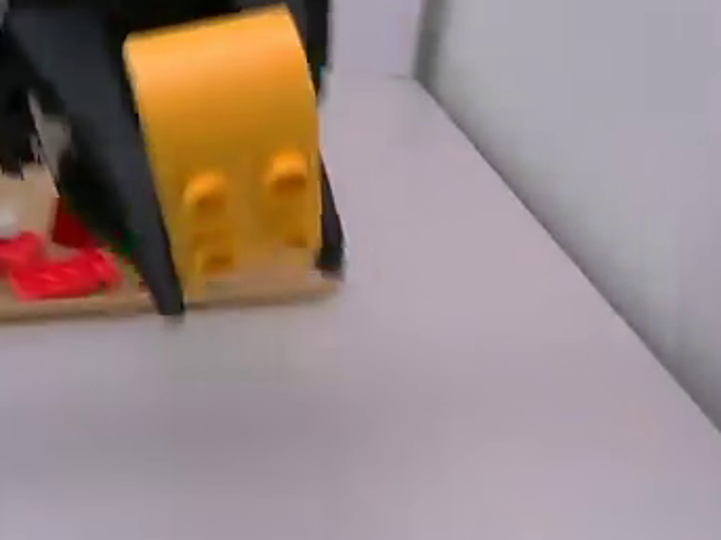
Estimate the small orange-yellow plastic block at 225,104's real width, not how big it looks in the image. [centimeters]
Around 3 centimeters
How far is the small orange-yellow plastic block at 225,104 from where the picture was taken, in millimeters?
Around 152 millimeters
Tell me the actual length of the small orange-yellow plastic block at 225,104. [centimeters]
Around 5 centimeters
